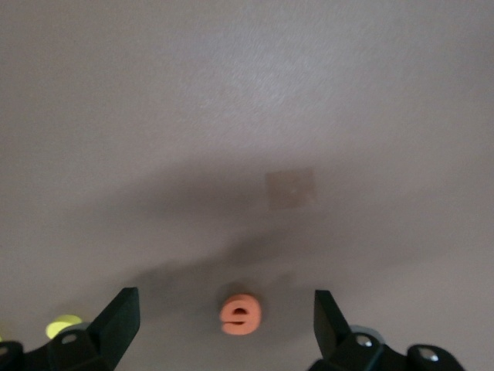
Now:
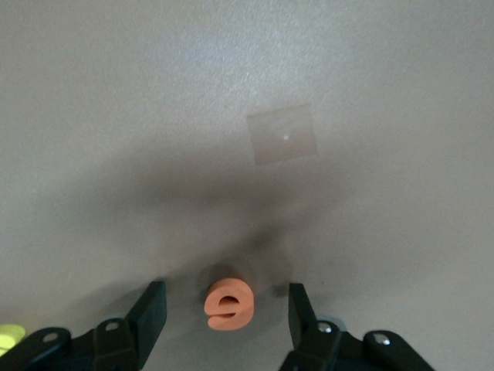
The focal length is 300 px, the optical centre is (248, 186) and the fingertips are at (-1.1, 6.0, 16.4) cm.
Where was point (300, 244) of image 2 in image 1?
[308, 268]
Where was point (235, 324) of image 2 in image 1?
[244, 330]
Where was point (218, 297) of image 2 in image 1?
[232, 308]
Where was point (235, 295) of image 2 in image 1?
[245, 308]
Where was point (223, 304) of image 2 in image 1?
[236, 314]
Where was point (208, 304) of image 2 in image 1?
[223, 313]
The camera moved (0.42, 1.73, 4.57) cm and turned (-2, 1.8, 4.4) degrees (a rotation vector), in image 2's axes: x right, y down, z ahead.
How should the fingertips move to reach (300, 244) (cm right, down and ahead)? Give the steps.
Same point in image 1: (308, 268)
Lens distortion: small
With the camera's turn undone = (308, 268) rotated by (2, -1.8, -4.4) degrees = (303, 252)
Shift in y = 252 - 244 = 8 px, too small to triangulate
Estimated depth ≈ 15.2 cm
Right of the camera = (x - centre x) * depth / focal length = (300 - 248) * 15.2 / 300 = 2.6 cm
Down from the camera = (y - centre y) * depth / focal length = (244 - 186) * 15.2 / 300 = 2.9 cm
From the fingertips = (right, down, depth) - fingertips = (2.6, 2.9, 15.2) - (-1.1, 6.0, 16.4) = (3.7, -3.1, -1.2) cm
Is that point where the fingertips would close? no
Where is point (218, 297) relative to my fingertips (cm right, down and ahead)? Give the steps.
Same point in image 1: (232, 308)
Lens distortion: small
With the camera's turn undone = (232, 308) rotated by (2, -1.8, -4.4) degrees = (232, 297)
Shift in x = 232 - 218 = 14 px
Pixels from centre = 232 - 248 = -16 px
Depth = (focal length * move right - pixels from centre * move ahead) / shift = (300 * 0.42 - (-16) * 4.57) / 14 = (126 - (-73.12)) / 14 = 199.12 / 14 = 14.2 cm
Right of the camera = (x - centre x) * depth / focal length = (218 - 248) * 14.2 / 300 = -1.4 cm
Down from the camera = (y - centre y) * depth / focal length = (297 - 186) * 14.2 / 300 = 5.3 cm
From the fingertips = (right, down, depth) - fingertips = (-1.4, 5.3, 14.2) - (-1.1, 6.0, 16.4) = (-0.3, -0.7, -2.2) cm
Is that point where the fingertips would close? yes
